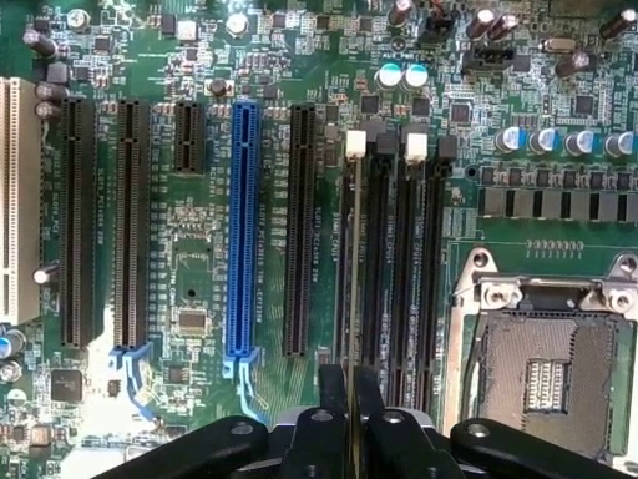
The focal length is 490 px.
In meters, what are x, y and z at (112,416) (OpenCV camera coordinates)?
(-0.079, 0.068, 0.186)

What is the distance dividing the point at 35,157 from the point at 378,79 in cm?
12.6

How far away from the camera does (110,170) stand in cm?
17.9

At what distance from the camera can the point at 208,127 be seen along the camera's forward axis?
0.588 feet

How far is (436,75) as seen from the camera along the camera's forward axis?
17.9 centimetres

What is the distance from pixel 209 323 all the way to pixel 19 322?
0.216 feet

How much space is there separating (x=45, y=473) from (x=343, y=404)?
5.50 inches

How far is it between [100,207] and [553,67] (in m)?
0.17

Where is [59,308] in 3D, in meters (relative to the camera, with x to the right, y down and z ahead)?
(-0.095, 0.025, 0.176)

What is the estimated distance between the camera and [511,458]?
0.09m

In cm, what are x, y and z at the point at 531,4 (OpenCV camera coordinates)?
(7.8, -8.6, 17.7)

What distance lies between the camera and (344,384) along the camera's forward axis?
0.14 m

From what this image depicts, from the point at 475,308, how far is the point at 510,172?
52mm

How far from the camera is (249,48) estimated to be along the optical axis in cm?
17.7

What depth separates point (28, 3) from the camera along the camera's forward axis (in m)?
0.17

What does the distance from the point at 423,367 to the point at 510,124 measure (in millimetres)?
96

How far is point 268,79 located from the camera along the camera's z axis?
17.8 centimetres

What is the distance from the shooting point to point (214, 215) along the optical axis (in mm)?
182
